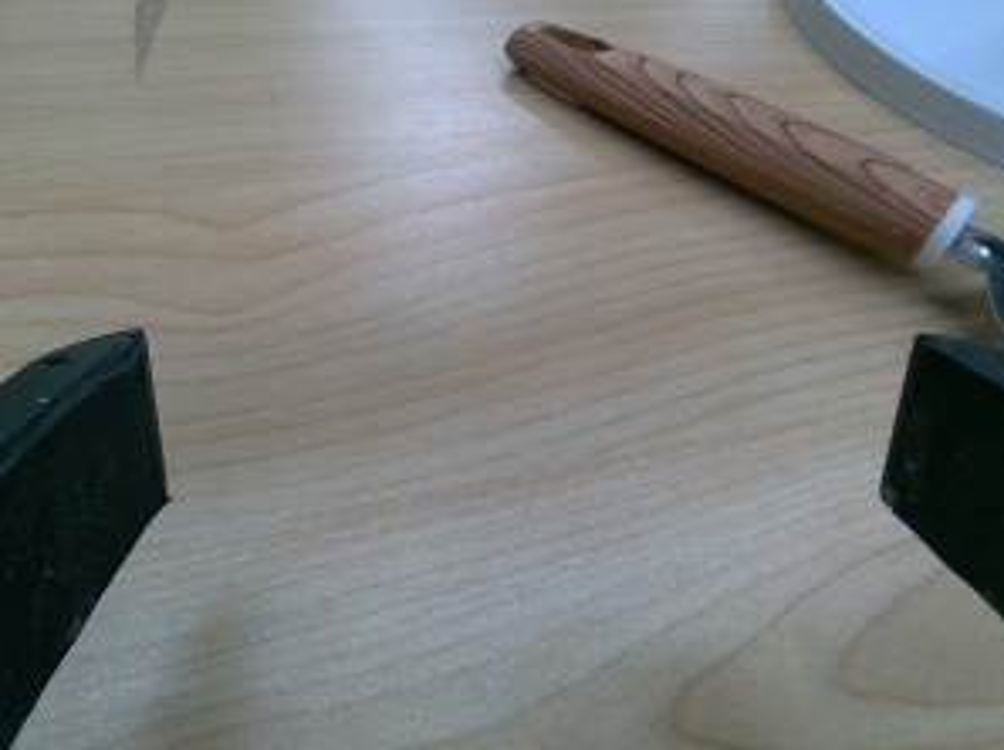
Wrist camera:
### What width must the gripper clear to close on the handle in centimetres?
1.9 cm

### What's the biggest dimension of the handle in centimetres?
12.0 cm

